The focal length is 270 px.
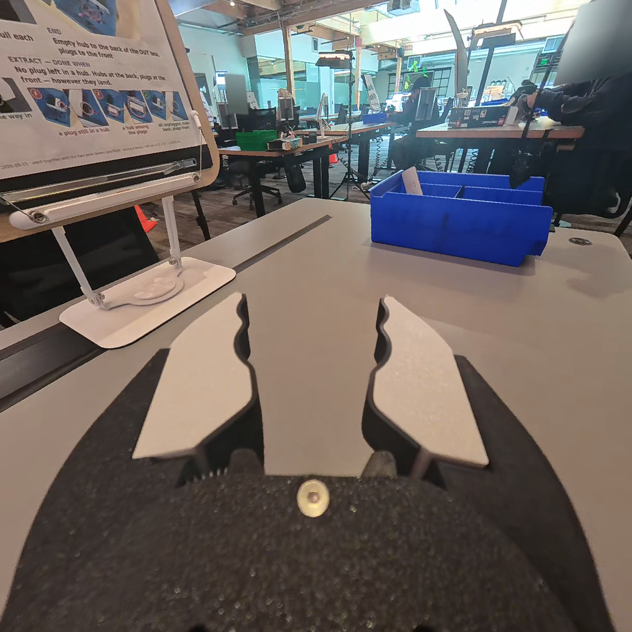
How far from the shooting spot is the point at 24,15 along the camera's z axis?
9.31 inches

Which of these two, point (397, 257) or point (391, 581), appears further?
point (397, 257)

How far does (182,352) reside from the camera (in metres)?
0.087

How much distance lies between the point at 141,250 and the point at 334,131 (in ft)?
9.044

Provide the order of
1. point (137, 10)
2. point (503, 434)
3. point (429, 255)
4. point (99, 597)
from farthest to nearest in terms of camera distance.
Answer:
point (429, 255) → point (137, 10) → point (503, 434) → point (99, 597)

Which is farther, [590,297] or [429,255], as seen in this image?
[429,255]

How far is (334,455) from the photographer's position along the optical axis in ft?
0.717

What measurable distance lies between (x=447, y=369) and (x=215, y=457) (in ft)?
0.232

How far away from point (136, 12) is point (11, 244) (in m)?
0.872

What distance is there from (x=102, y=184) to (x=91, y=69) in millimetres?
112

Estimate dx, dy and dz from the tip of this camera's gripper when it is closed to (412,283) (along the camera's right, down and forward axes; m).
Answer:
(0.154, -0.042, 0.279)

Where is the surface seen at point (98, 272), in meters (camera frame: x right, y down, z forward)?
(-0.834, -0.166, 1.019)

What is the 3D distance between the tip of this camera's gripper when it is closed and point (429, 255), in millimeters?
427

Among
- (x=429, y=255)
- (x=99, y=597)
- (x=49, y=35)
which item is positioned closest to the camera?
(x=99, y=597)

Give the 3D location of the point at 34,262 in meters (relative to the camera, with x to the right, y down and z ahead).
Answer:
(-0.915, -0.174, 0.862)

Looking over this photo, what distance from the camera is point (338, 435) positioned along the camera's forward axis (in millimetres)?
231

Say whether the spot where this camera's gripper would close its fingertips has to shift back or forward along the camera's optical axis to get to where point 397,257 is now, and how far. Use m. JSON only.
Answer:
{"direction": "forward", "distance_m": 0.354}

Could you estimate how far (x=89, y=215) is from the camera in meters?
0.297

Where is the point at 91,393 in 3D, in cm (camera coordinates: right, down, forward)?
(-23.7, 8.2, 28.0)

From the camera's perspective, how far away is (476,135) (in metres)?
1.395

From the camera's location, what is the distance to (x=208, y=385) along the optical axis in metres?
0.076

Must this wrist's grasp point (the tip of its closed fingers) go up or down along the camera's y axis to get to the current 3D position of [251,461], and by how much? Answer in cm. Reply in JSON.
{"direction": "down", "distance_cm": 4.2}

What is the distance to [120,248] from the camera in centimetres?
105.6

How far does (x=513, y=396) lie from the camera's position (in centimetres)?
25.4

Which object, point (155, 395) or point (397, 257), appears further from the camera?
point (397, 257)

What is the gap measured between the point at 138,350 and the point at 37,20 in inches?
12.84

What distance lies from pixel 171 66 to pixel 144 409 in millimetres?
470
